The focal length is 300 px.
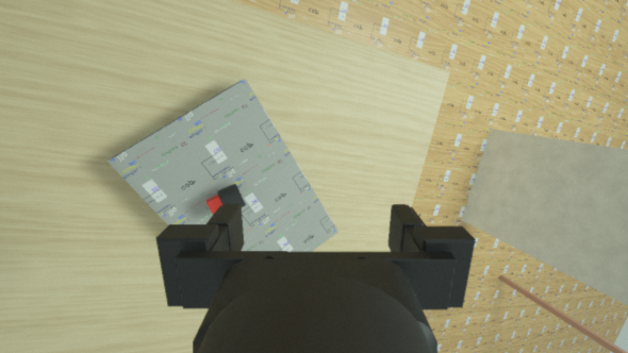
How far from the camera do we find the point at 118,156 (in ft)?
0.81

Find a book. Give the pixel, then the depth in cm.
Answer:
[222,161], 27.7 cm

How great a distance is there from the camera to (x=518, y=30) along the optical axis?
1.58m

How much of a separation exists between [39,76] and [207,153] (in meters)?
0.13

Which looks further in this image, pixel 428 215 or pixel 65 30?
pixel 428 215

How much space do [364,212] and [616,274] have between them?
1.41 meters

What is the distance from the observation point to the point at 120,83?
0.811 ft

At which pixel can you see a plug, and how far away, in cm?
(226, 197), 27.1 cm

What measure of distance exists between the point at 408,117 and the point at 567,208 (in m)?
1.43

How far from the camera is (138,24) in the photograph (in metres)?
0.24

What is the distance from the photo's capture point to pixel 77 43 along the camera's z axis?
231 millimetres

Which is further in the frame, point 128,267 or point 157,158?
point 128,267

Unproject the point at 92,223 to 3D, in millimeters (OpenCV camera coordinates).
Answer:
(-196, 42, 268)

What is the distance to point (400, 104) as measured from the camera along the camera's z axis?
1.138ft

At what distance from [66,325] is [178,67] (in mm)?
262

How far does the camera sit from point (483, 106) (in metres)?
1.65

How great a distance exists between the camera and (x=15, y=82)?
225mm

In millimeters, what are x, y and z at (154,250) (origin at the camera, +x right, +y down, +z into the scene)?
(-154, 72, 294)
